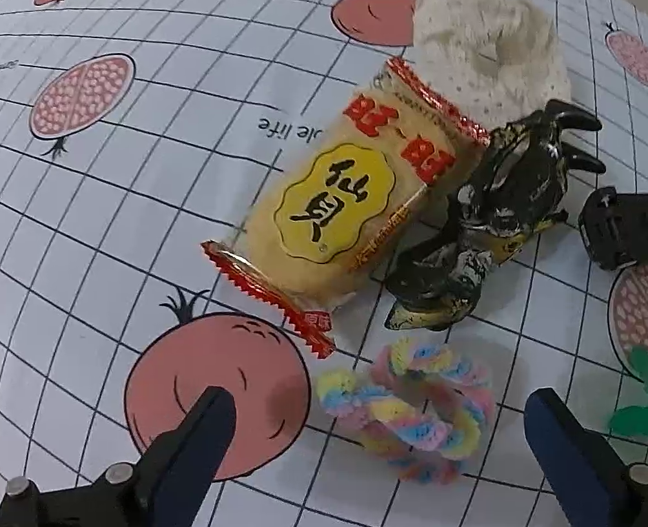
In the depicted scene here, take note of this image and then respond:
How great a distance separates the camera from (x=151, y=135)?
0.167 m

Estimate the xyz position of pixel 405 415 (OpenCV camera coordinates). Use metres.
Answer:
(0.022, 0.043, 0.104)

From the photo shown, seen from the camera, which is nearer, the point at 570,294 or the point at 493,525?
the point at 493,525

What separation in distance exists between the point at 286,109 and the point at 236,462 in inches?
5.77

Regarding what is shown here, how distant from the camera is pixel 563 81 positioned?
0.512 feet

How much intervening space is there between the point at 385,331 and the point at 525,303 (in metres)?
0.059

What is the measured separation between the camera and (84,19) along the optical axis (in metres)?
0.203

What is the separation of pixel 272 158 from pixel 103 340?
101 millimetres

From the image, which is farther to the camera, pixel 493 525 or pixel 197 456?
pixel 493 525

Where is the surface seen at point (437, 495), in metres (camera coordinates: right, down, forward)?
(0.039, 0.084, 0.121)

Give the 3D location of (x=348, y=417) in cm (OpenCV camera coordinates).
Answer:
(0.6, 4.5, 11.0)

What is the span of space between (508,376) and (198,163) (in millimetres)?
154

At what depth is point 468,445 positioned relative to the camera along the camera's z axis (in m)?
0.103

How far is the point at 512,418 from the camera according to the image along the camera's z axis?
129 millimetres

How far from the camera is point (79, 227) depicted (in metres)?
0.153

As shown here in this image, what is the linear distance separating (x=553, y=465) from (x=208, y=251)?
0.122 metres

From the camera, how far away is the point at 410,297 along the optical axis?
0.122 m

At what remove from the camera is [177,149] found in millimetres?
164

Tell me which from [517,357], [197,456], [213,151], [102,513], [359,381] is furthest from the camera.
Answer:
[213,151]

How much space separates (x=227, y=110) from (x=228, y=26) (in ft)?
0.219

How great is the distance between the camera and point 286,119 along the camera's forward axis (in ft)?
0.553

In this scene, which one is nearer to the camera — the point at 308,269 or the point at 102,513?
the point at 102,513

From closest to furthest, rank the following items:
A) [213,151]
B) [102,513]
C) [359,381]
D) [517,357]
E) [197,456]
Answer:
[102,513]
[197,456]
[359,381]
[517,357]
[213,151]
